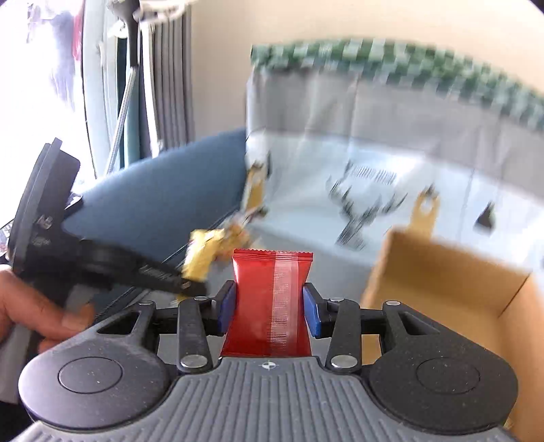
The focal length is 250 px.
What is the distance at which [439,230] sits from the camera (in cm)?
49.5

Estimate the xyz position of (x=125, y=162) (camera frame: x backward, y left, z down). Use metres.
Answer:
(-0.778, 0.506, -0.231)

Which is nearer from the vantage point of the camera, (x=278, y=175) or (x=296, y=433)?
(x=296, y=433)

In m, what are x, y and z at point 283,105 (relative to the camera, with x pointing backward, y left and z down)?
(-0.601, -0.035, -0.315)

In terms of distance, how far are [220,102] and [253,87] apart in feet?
1.193

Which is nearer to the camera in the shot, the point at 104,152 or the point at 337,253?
the point at 337,253

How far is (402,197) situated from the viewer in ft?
1.713

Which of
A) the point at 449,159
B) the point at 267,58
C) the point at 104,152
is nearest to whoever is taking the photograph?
the point at 449,159

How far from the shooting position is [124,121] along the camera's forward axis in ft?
2.284

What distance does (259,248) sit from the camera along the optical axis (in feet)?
1.658

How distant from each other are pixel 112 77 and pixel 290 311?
100.7cm

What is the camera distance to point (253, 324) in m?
0.118

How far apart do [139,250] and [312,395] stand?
0.366 meters

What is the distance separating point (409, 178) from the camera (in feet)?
1.674

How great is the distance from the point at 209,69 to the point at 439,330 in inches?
41.57

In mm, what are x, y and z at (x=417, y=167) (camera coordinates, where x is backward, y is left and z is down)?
(-500, -340, -138)

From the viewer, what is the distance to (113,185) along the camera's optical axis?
346mm

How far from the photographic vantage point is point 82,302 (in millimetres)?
150

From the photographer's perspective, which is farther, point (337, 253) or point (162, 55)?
point (162, 55)

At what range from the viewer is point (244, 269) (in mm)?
139

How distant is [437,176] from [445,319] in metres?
0.331

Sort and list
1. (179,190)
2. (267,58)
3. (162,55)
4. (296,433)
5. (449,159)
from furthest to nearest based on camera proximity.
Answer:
(162,55) → (267,58) → (449,159) → (179,190) → (296,433)

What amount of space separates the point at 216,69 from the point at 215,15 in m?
0.241
